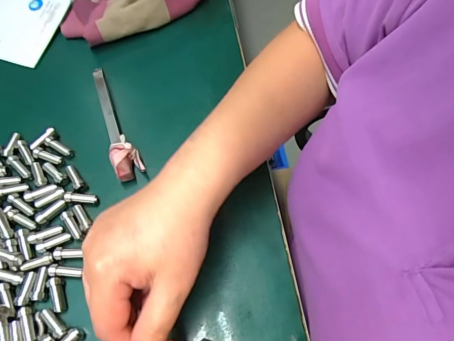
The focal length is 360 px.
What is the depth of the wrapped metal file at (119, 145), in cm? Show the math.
Opposite edges: (96, 69), (142, 173)
Actual size: about 10.8 cm
Apparent size = sqrt((142 - 96)^2 + (173 - 69)^2) = 114 px
Depth = focal length * actual size / apparent size = 360 * 10.8 / 114 = 34.1 cm
